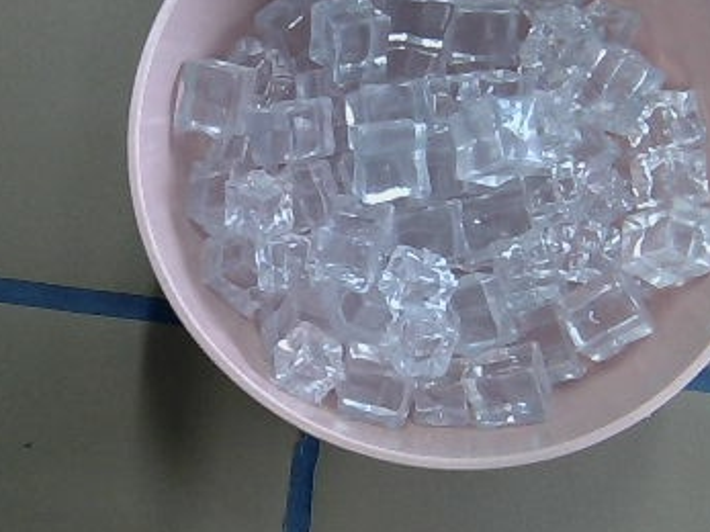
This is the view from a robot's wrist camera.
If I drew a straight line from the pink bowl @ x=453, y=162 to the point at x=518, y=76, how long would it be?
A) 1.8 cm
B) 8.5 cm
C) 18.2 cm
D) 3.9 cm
D

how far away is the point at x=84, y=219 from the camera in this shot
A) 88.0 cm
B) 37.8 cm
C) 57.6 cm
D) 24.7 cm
B

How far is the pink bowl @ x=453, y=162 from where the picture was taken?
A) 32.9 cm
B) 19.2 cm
A

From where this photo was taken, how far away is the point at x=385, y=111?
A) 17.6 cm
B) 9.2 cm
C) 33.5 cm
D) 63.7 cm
C

